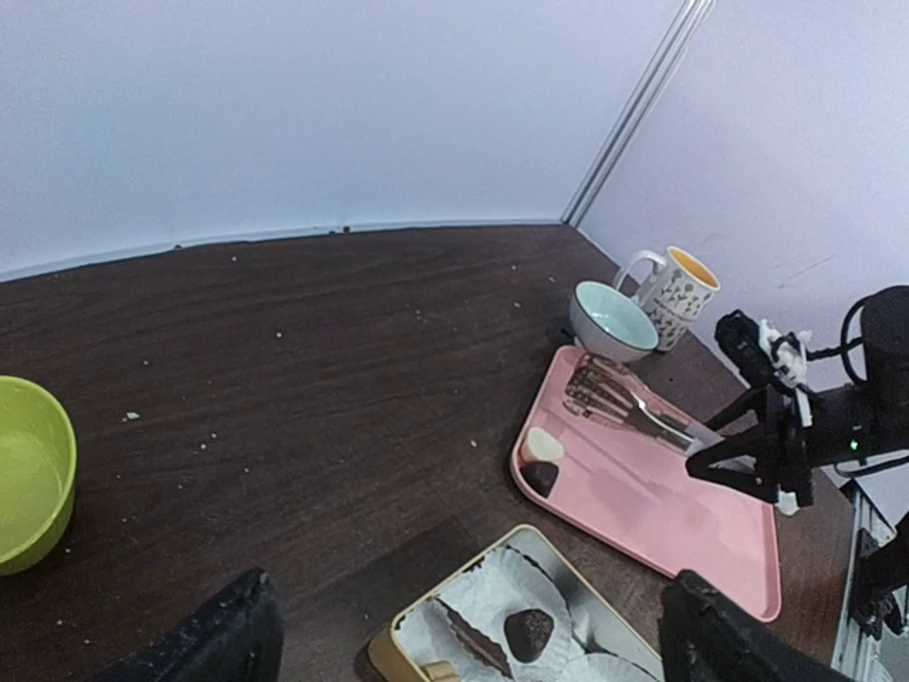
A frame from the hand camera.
Depth-wise, along the approach, the pink tray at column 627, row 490 lies in front of the fingers by two hundred forty-nine millimetres.
Compared with the jaws, the pink tray is off to the right.
